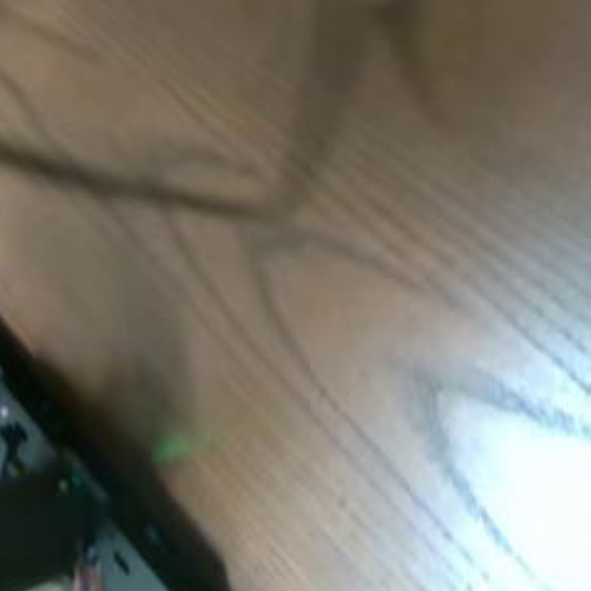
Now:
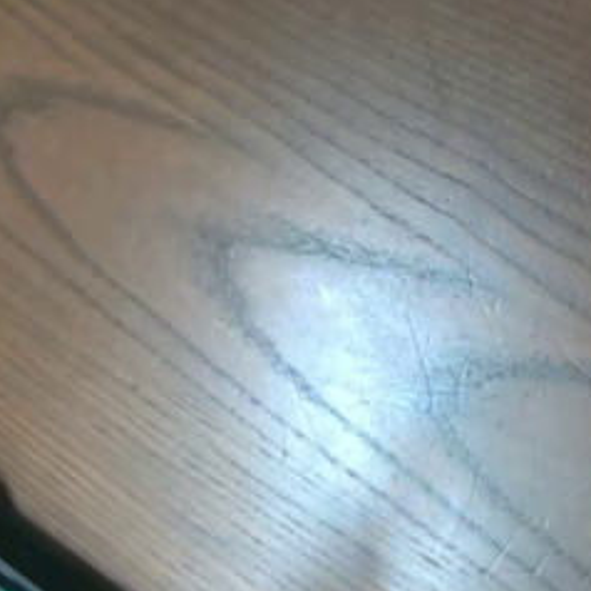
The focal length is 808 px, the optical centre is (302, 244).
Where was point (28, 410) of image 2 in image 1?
[251, 504]
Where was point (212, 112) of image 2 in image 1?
[436, 273]
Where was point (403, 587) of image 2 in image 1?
out of view
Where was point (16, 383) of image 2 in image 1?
[244, 478]
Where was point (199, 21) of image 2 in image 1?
[434, 195]
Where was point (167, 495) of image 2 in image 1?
out of view
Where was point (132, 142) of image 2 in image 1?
[367, 289]
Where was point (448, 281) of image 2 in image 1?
out of view
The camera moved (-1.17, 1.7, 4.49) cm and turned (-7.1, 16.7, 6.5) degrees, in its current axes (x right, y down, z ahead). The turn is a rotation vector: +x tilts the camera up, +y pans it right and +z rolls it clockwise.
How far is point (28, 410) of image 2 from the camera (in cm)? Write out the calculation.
Same point in image 1: (251, 504)
Lens distortion: small
Corrected for the turn = (251, 504) rotated by (7.1, -16.7, -6.5) degrees = (35, 426)
Disparity in y = 426 - 410 = 16 px
Pixels from centre = 426 - 244 = 182 px
Depth = (focal length × move down - pixels from centre × move ahead) / disparity = (808 × 1.7 - 182 × 4.49) / 16 = (1373.6 - 817.18) / 16 = 556.42 / 16 = 34.8 cm
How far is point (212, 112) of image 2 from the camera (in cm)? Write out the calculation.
Same point in image 1: (436, 273)
Lens distortion: small
Corrected for the turn = (436, 273) rotated by (7.1, -16.7, -6.5) degrees = (196, 170)
Disparity in y = 170 - 112 = 58 px
Pixels from centre = 170 - 244 = -74 px
Depth = (focal length × move down - pixels from centre × move ahead) / disparity = (808 × 1.7 - (-74) × 4.49) / 58 = (1373.6 - (-332.26)) / 58 = 1705.86 / 58 = 29.4 cm
